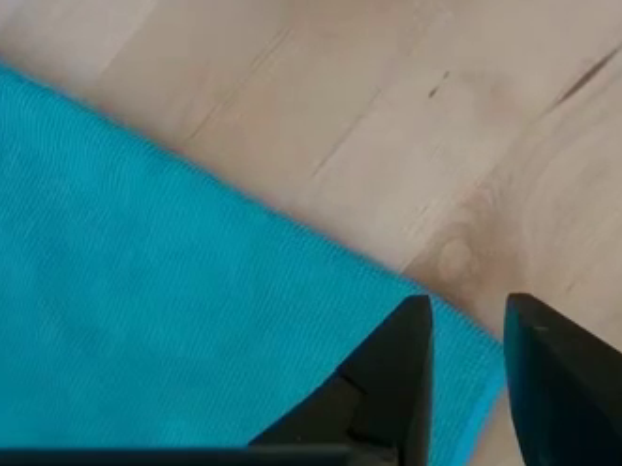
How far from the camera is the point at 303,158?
22.6 cm

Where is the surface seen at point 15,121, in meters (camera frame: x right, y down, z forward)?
(-0.113, -0.044, 0.255)

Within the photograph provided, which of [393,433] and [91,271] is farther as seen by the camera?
[91,271]

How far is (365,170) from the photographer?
8.60 inches

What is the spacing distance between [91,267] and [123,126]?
2.18 inches

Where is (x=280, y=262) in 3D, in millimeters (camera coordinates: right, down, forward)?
(-10, 10, 221)

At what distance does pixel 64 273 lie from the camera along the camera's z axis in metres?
0.247

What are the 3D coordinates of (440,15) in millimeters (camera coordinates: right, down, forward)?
(47, -78, 212)

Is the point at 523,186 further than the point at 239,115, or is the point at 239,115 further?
the point at 239,115

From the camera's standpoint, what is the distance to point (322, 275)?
216 millimetres

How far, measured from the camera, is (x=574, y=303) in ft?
0.639

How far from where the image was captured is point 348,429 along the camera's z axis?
0.199 feet

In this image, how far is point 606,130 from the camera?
19.4 cm

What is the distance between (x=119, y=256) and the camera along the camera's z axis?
0.788ft

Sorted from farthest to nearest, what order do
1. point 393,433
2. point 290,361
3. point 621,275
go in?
point 290,361
point 621,275
point 393,433

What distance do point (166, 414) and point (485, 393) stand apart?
11.5 cm

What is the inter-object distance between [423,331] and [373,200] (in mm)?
134

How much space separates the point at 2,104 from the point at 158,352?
11.6 centimetres

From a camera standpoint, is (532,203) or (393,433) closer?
(393,433)

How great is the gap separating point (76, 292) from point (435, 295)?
0.445 ft

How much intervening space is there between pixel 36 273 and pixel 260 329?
0.092m

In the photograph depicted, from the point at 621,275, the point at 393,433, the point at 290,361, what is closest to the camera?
the point at 393,433

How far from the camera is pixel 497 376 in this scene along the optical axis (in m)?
0.088
